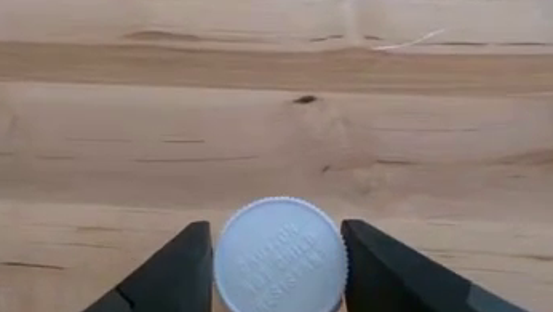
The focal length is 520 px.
pixel (x=352, y=245) depth	10 cm.
pixel (x=104, y=303) or pixel (x=79, y=50) in front	Pixel (x=104, y=303).
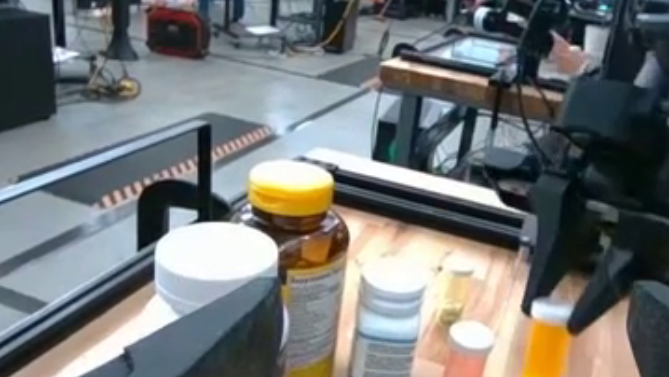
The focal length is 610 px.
pixel (x=159, y=170) depth	315 cm.
pixel (x=138, y=64) or pixel (x=34, y=60) in front	Pixel (x=34, y=60).
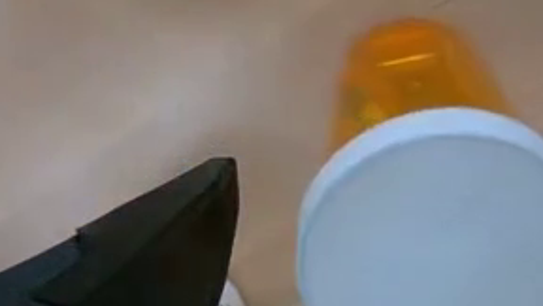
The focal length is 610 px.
pixel (x=104, y=255) depth	7 cm.
pixel (x=287, y=271) or pixel (x=23, y=274) in front	Pixel (x=23, y=274).
